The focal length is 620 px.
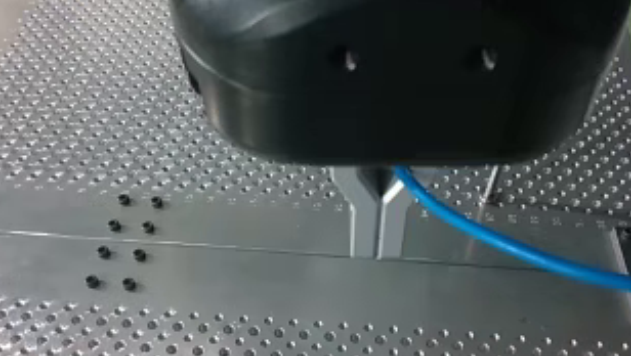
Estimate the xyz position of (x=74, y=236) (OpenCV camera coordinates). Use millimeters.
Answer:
(-211, 51, 551)

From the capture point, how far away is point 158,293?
0.510 meters

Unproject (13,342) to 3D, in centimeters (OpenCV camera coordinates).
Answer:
(-23.2, 12.7, 48.1)

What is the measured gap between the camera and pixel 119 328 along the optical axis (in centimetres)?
48.7

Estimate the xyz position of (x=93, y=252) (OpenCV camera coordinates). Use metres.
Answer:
(-0.190, 0.064, 0.538)

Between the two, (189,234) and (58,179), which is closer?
(189,234)

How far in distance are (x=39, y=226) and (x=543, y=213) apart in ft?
1.493

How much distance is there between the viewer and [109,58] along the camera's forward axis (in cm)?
72.9

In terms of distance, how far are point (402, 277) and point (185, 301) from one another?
0.181 m

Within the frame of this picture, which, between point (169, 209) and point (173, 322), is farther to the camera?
point (169, 209)

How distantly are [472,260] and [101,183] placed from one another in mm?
349

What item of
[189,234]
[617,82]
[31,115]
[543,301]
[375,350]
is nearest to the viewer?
[375,350]

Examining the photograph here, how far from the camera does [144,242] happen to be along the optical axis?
0.546 metres

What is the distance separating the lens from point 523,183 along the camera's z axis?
0.596 m

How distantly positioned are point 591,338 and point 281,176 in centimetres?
30.5

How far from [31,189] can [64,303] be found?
0.139 meters

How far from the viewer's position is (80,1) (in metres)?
0.810

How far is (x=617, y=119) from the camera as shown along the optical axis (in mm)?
661

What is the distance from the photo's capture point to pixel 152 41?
751 mm

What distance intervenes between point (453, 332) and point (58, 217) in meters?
0.359

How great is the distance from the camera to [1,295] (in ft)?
1.668

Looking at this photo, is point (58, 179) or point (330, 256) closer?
point (330, 256)

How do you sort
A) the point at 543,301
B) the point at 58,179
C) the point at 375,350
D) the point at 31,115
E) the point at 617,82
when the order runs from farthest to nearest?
1. the point at 617,82
2. the point at 31,115
3. the point at 58,179
4. the point at 543,301
5. the point at 375,350
